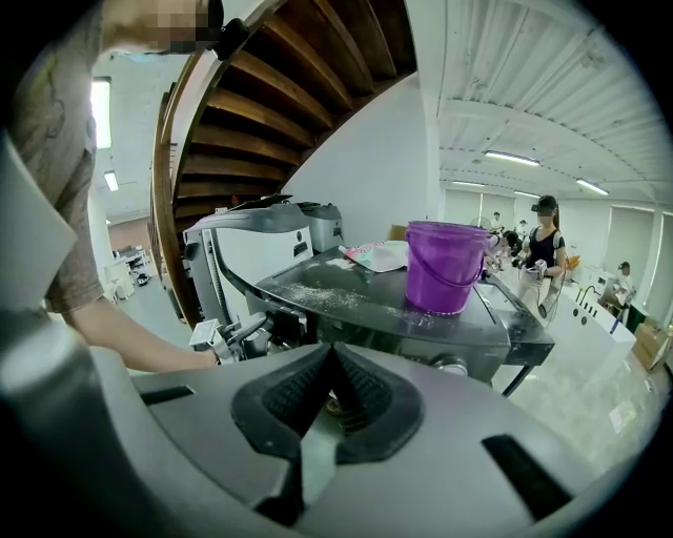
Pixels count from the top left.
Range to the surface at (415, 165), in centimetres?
115.8
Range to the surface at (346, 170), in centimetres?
138.8
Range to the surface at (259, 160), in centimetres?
128.6
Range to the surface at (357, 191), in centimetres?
141.9
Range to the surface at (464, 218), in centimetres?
333.3
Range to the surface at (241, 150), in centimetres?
99.3
